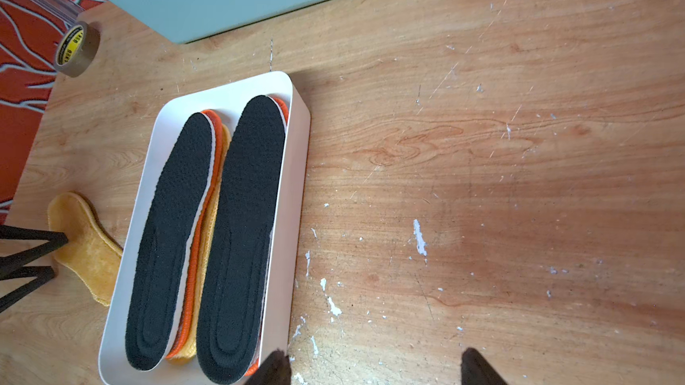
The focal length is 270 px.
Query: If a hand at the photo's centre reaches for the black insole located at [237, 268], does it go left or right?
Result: left
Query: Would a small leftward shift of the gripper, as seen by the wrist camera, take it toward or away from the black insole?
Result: toward
